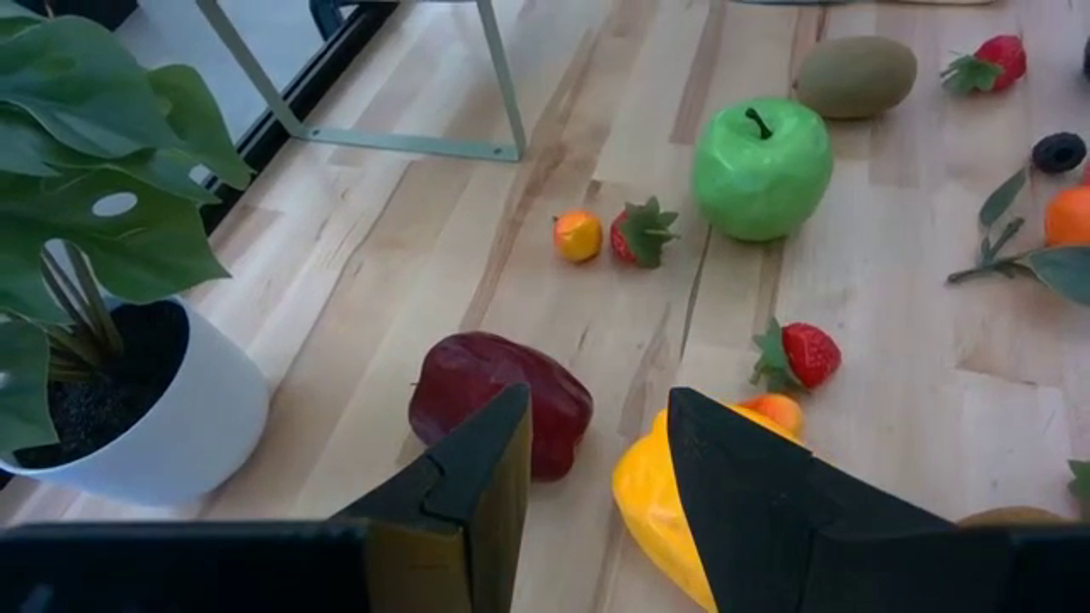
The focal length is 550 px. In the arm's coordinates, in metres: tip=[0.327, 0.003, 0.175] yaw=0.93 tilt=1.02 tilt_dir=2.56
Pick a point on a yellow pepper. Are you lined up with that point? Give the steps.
Yellow pepper: at (644, 486)
Spot straight below the gripper: (615, 590)
Offset right in the picture ≈ 0.013 m
Offset up in the picture ≈ 0.024 m
Picture right, in the arm's axes = (cos(yaw), sin(yaw)) = (cos(0.93), sin(0.93)) = (0.598, 0.802)
Picture up, in the arm's axes = (-sin(yaw), cos(yaw)) = (-0.802, 0.598)
Move = offset right × picture right + offset up × picture up = 0.013 × (0.598, 0.802) + 0.024 × (-0.802, 0.598) = (-0.011, 0.025) m
Goal = tip + move = (0.327, 0.003) + (-0.011, 0.025) = (0.316, 0.028) m
Distance to move = √((-0.011)² + 0.025²) = 0.027 m
Lined up (within 0.02 m)? 0.027 ≥ 0.02, so no
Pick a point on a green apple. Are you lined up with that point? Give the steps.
Green apple: at (762, 167)
Spot straight below the gripper: (615, 590)
Offset right in the picture ≈ 0.090 m
Offset up in the picture ≈ 0.181 m
Picture right, in the arm's axes = (cos(yaw), sin(yaw)) = (cos(0.93), sin(0.93)) = (0.598, 0.802)
Picture up, in the arm's axes = (-sin(yaw), cos(yaw)) = (-0.802, 0.598)
Move = offset right × picture right + offset up × picture up = 0.090 × (0.598, 0.802) + 0.181 × (-0.802, 0.598) = (-0.091, 0.180) m
Goal = tip + move = (0.327, 0.003) + (-0.091, 0.180) = (0.236, 0.183) m
Distance to move = √((-0.091)² + 0.180²) = 0.202 m
Lined up (within 0.02 m)? 0.202 ≥ 0.02, so no
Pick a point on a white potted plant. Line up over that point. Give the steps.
White potted plant: at (133, 394)
Spot straight below the gripper: (615, 590)
Offset right in the picture ≈ -0.214 m
Offset up in the picture ≈ 0.073 m
Picture right, in the arm's axes = (cos(yaw), sin(yaw)) = (cos(0.93), sin(0.93)) = (0.598, 0.802)
Picture up, in the arm's axes = (-sin(yaw), cos(yaw)) = (-0.802, 0.598)
Move = offset right × picture right + offset up × picture up = -0.214 × (0.598, 0.802) + 0.073 × (-0.802, 0.598) = (-0.187, -0.128) m
Goal = tip + move = (0.327, 0.003) + (-0.187, -0.128) = (0.140, -0.125) m
Distance to move = √((-0.187)² + (-0.128)²) = 0.227 m
Lined up before moving (within 0.02 m)? 0.227 ≥ 0.02, so no
